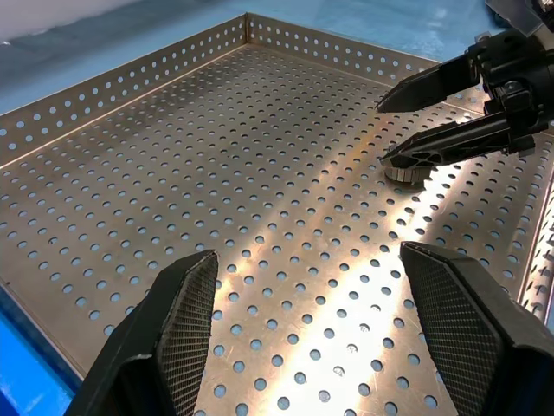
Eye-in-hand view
1. In the actual world, the spot at (397, 328) is how far from the spot at (302, 289) in inches?
2.5
2. In the actual world, the spot at (174, 391) is how far from the spot at (366, 125) in inches?
12.8
3. In the actual world, the spot at (267, 102) is how far from the spot at (322, 41) in inches?
4.7
4. Where along the depth axis is the spot at (267, 102), counting from the camera in inches?
14.9
